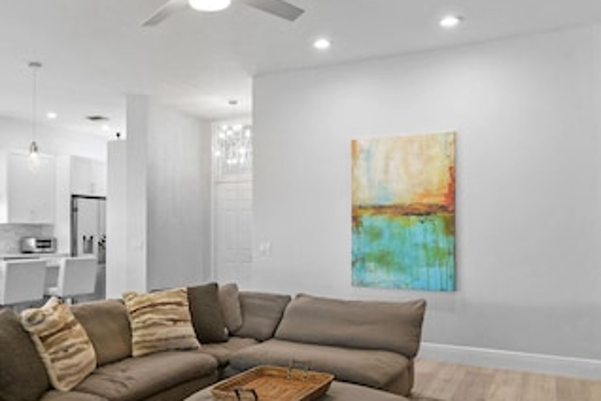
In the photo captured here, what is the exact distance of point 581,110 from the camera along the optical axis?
5045 millimetres

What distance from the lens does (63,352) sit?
9.32 ft

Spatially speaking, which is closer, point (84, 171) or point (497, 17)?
point (497, 17)

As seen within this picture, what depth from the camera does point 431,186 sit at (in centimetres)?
539

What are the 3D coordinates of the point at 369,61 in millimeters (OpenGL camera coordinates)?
(624, 1318, -5744)

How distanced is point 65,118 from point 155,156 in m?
2.11

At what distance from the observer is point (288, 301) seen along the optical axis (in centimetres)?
454

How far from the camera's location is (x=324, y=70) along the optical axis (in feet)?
19.4

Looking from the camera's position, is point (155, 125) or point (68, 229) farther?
point (68, 229)

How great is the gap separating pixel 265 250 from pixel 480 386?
2491 millimetres

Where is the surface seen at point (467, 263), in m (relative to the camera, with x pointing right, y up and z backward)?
(1.45, -0.58, -5.28)

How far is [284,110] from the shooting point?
19.9 feet

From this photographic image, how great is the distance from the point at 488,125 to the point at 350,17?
1.61m

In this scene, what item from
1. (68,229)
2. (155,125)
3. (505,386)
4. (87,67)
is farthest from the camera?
(68,229)

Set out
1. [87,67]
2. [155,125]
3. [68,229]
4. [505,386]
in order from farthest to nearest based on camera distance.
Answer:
[68,229] → [155,125] → [87,67] → [505,386]

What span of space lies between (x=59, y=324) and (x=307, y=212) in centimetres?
329

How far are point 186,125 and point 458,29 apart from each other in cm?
385

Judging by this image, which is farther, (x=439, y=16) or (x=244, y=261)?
(x=244, y=261)

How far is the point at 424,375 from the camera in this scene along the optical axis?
480 centimetres

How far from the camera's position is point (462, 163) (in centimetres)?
535

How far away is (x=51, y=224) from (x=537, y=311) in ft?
21.3

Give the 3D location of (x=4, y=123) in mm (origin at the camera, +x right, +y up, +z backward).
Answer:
(-4278, 1105, -7853)

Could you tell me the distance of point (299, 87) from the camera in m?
6.01
